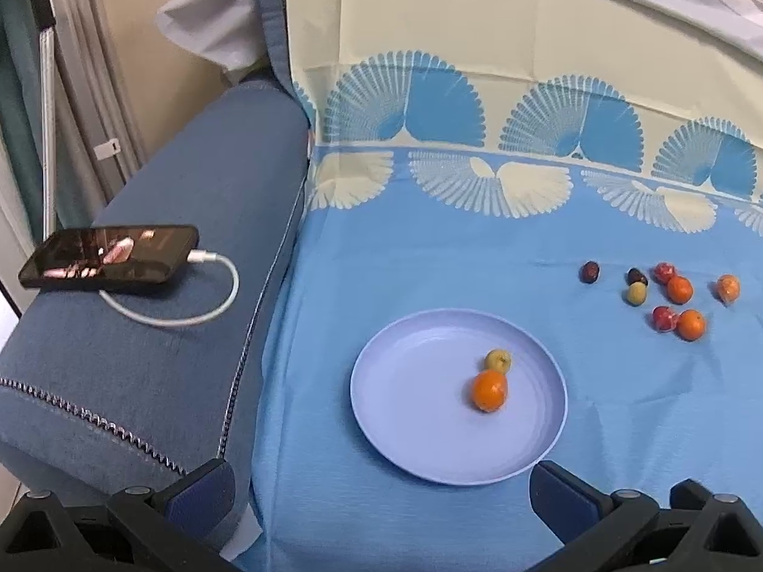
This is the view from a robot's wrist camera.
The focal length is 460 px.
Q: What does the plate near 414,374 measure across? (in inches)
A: 7.9
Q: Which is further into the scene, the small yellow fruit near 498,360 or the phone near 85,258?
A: small yellow fruit
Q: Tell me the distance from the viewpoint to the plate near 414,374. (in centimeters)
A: 44.4
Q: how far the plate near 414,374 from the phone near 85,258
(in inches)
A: 12.7
